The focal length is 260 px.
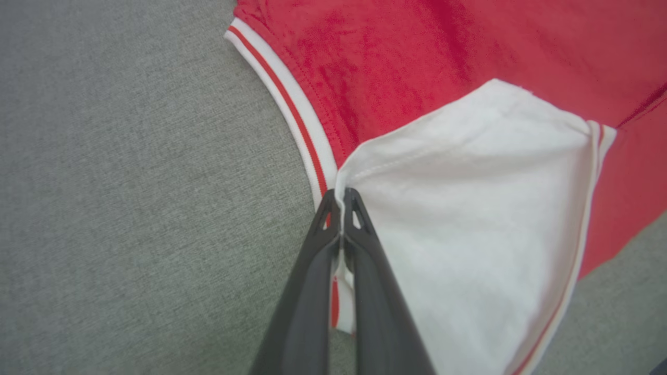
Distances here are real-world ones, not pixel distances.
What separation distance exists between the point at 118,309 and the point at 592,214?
24.4 centimetres

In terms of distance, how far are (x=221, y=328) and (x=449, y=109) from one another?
15.4cm

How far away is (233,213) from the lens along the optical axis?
0.12 metres

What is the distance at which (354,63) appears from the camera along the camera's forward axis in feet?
0.46

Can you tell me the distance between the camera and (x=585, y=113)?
0.14 meters

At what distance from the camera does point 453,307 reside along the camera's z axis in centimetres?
11.5

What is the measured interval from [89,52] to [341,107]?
0.529 ft

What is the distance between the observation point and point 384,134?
13.0 cm

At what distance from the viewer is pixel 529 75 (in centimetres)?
14.3

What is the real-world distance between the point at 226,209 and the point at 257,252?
0.03 meters

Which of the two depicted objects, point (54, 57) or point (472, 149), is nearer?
point (472, 149)

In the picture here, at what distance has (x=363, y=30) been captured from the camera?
0.480 ft

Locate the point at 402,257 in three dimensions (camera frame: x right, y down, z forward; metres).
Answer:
(0.033, 0.037, 0.120)

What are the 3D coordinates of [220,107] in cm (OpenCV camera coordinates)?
(-6.1, -3.9, 13.8)

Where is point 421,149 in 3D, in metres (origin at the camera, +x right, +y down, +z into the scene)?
(0.043, -0.015, 0.121)

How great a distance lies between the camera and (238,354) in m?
0.11

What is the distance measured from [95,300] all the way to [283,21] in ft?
0.58

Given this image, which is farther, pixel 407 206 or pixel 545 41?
pixel 545 41

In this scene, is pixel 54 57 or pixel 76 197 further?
pixel 54 57

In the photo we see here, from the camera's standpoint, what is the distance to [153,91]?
0.14m

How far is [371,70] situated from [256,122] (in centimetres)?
6.9
